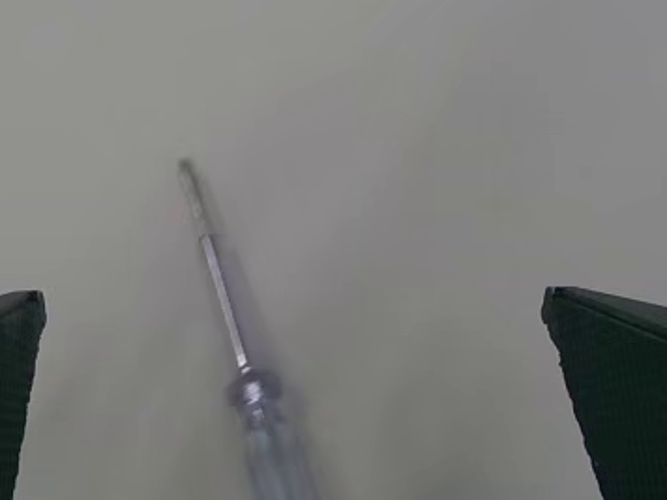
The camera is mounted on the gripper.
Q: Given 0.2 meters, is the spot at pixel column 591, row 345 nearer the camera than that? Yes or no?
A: Yes
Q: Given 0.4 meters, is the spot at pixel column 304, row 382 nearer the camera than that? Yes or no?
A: Yes
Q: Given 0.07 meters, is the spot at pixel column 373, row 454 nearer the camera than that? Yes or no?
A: No
